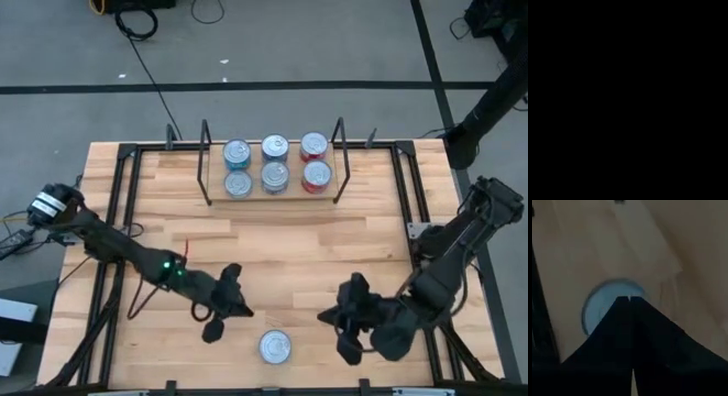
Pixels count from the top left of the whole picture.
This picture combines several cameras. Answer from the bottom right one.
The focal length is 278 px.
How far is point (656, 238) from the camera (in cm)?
39.3
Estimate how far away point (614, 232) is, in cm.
42.7
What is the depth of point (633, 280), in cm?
37.8
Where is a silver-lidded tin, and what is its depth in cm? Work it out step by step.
Location: (603, 300)
Edge pixels: (581, 318), (636, 282)
Apparent size = sqrt((636 - 581)^2 + (318 - 282)^2) = 66 px
Physical size: about 8.1 cm
Depth = focal length * physical size / apparent size = 278 * 8.1 / 66 = 34.1 cm
